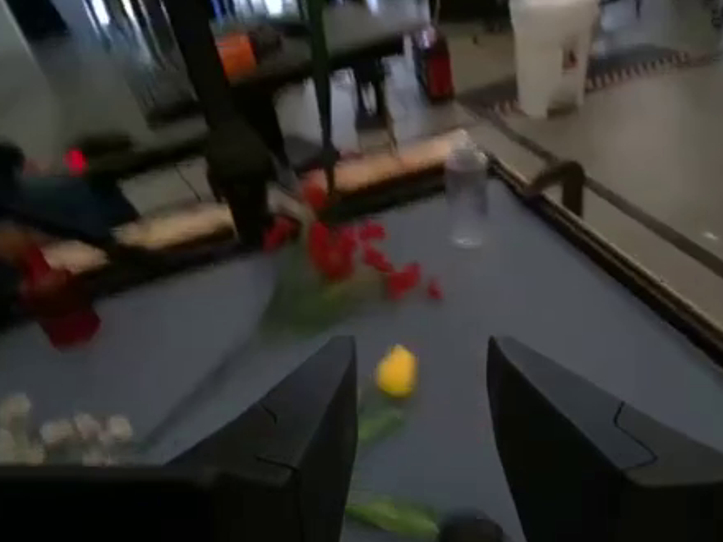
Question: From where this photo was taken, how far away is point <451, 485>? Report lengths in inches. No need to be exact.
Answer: The depth is 17 in.

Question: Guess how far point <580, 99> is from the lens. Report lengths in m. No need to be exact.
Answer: Roughly 3.19 m from the viewpoint.

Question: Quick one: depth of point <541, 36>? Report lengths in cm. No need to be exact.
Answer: It's about 289 cm away.

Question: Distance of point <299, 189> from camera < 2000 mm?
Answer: yes

